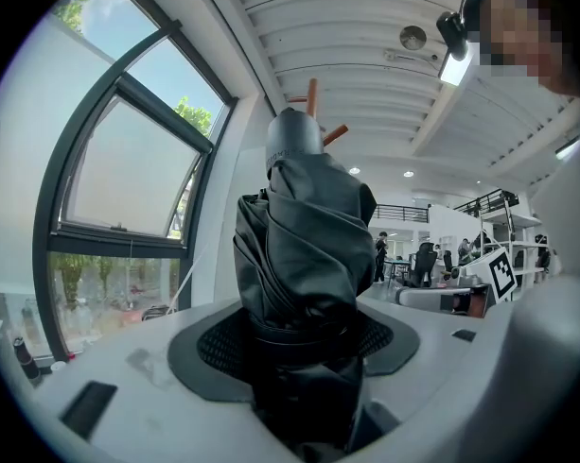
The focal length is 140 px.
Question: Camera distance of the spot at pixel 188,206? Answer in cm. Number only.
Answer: 92.5

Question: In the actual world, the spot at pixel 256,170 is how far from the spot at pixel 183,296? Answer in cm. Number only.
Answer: 105.5

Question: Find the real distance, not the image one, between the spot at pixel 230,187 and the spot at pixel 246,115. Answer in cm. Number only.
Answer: 70.3

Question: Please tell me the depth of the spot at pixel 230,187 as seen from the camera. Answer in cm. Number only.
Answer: 92.1

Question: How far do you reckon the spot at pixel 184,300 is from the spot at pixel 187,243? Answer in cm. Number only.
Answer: 43.9

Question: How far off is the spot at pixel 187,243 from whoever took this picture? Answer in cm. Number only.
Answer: 91.2

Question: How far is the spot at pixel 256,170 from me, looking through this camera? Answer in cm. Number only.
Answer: 87.9

